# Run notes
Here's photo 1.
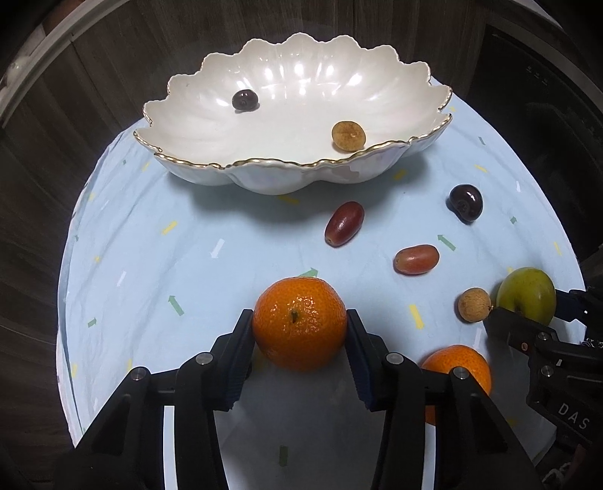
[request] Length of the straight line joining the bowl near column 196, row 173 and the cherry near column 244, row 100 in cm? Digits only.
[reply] 15.2
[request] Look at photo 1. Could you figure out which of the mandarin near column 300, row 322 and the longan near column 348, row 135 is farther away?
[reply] longan
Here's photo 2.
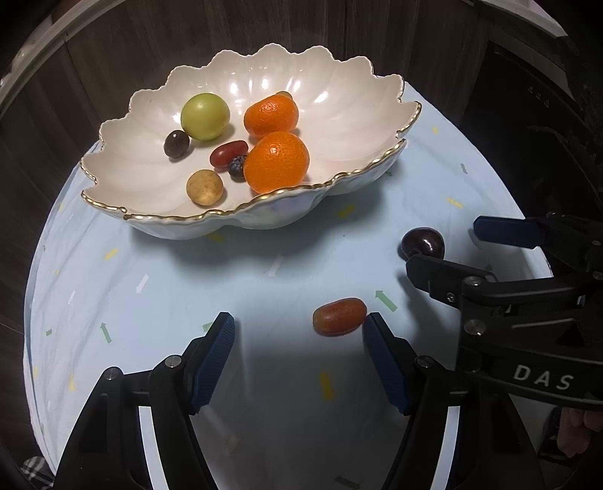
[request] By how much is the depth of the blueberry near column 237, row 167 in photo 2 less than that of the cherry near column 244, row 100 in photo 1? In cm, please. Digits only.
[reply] 4.7
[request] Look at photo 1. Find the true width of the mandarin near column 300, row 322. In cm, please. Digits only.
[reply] 4.3
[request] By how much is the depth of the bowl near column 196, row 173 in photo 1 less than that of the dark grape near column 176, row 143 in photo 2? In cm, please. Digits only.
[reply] 5.3
